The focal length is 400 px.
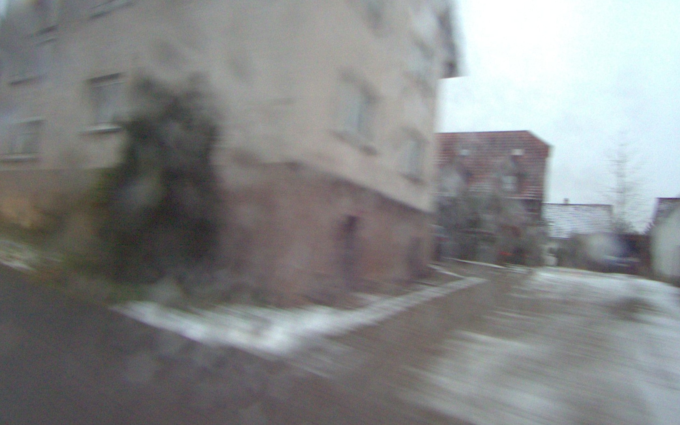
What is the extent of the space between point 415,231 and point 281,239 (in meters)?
6.66

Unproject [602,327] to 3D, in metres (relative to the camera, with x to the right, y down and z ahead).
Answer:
(4.99, 2.11, 7.32)

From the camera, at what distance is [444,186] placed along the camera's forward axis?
627 inches

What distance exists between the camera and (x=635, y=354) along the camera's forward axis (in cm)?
566

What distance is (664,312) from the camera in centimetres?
903

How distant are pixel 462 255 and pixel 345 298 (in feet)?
47.2

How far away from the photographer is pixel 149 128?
5.67 meters

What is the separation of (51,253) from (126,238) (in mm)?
3759

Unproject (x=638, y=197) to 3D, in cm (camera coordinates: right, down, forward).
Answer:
(2128, -102, 2781)

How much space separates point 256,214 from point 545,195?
897 inches

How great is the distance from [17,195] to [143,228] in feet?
29.8

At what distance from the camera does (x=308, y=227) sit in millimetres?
7410

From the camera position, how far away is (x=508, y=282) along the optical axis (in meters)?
13.5

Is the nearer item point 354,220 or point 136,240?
point 136,240

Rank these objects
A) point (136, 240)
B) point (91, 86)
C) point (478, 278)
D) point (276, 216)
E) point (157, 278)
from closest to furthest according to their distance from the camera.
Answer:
point (136, 240) → point (157, 278) → point (276, 216) → point (91, 86) → point (478, 278)

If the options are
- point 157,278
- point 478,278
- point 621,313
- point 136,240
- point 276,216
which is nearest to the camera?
point 136,240

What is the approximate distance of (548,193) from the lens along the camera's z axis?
24.9 metres

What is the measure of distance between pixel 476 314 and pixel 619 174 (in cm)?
2985

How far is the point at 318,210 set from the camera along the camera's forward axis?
7689 mm

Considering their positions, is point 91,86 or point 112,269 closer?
point 112,269

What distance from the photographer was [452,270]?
1534 cm

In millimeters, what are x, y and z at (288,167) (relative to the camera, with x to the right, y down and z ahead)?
(-906, -759, 7108)

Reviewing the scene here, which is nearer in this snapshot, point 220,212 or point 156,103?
point 156,103
